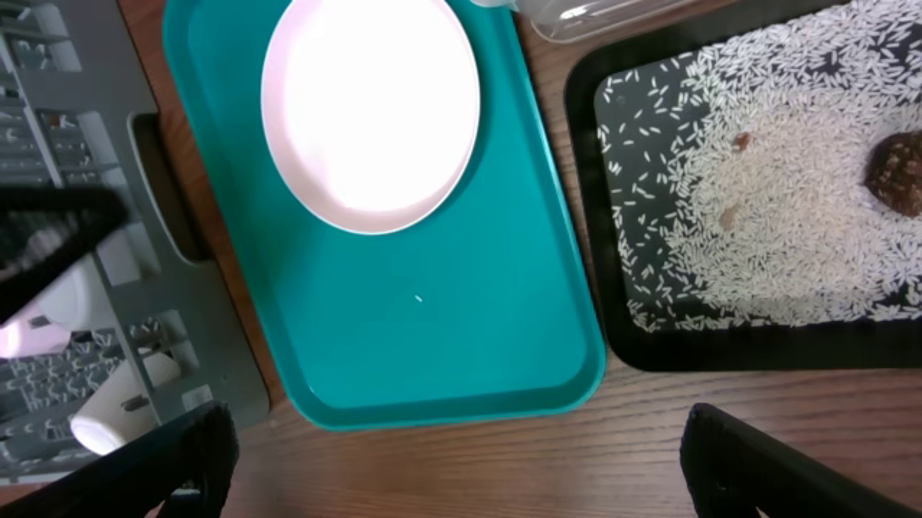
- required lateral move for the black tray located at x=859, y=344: Right
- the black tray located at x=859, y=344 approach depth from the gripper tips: 14 centimeters
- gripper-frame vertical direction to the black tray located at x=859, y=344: Down
